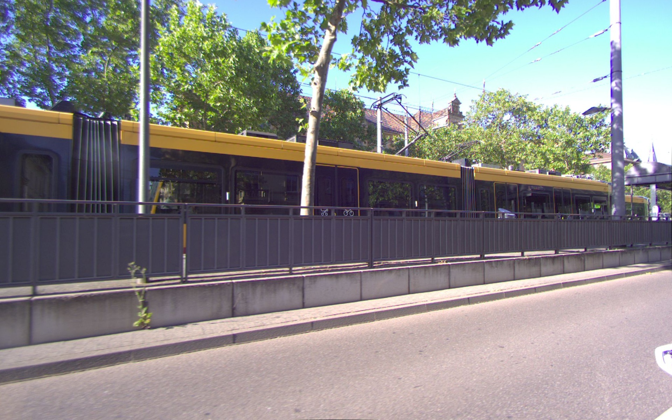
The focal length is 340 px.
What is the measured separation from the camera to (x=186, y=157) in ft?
25.6

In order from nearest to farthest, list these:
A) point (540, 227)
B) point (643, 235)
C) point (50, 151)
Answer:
point (50, 151) < point (540, 227) < point (643, 235)

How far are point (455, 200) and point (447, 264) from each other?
20.8 ft

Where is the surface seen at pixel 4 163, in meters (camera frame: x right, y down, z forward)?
(-7.68, -1.07, 7.92)

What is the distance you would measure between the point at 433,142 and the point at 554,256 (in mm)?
31416

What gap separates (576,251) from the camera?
8.89m

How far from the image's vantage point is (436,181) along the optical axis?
38.7 feet

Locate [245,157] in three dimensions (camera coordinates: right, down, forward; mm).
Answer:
(-2286, -1295, 8493)

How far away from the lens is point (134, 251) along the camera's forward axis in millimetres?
3987

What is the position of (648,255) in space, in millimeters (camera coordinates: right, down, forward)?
(10040, 1347, 11186)

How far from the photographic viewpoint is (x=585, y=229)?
9480 mm

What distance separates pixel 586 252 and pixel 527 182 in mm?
6029

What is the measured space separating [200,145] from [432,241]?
5.52 m

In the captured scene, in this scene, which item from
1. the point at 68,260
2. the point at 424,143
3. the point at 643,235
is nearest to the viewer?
the point at 68,260

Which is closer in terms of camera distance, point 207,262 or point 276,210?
point 207,262

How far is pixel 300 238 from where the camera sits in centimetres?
508

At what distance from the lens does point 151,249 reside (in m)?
4.10

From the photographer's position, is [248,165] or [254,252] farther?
[248,165]

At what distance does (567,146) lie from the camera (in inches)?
1165

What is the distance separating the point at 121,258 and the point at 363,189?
32.1 ft

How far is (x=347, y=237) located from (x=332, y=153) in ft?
15.5

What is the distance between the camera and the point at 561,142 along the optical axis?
3190cm

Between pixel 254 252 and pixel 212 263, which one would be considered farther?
pixel 254 252
